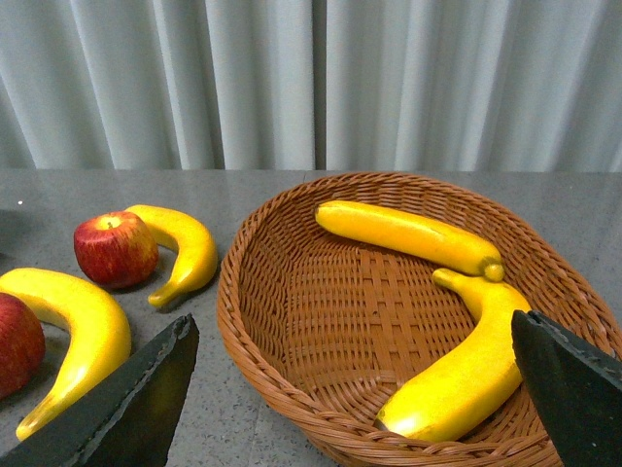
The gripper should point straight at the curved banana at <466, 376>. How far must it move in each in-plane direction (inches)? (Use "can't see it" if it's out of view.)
Right by 3 in and down by 4 in
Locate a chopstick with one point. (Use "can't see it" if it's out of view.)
can't see it
